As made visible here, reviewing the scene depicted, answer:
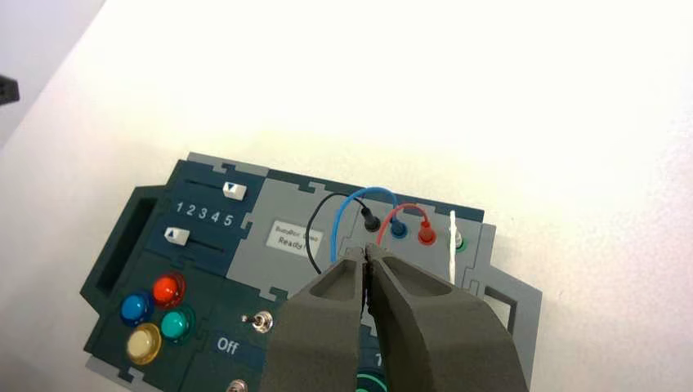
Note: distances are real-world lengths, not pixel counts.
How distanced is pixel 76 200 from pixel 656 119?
28.54 inches

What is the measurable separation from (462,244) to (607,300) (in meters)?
0.153

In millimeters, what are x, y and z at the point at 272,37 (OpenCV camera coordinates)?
(-105, -245, 525)

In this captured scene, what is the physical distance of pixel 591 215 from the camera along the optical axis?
32.7 centimetres

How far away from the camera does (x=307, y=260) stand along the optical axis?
0.965ft

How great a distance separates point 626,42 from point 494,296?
0.341m

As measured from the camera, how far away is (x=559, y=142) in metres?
0.359

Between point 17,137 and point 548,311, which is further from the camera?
point 17,137

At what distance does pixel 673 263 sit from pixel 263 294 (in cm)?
35.2

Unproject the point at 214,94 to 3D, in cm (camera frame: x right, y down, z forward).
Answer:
(-18.8, -15.4, 51.2)

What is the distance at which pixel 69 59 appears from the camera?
64.4 centimetres

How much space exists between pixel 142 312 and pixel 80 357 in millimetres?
188

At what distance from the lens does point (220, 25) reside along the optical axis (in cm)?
56.7

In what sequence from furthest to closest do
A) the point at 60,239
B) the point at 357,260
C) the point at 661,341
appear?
the point at 60,239, the point at 661,341, the point at 357,260

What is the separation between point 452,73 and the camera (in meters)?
0.422

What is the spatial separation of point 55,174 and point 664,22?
2.719 ft

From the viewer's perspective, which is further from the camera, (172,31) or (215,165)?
(172,31)

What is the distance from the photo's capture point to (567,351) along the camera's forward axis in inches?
11.52

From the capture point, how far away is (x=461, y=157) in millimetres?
380

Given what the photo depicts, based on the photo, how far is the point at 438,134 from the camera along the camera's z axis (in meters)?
0.397

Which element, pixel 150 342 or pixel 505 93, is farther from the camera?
pixel 505 93

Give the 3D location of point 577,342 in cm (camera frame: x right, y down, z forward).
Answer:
(20.1, 12.4, 29.4)

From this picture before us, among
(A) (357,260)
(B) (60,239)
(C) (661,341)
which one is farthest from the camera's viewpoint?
(B) (60,239)
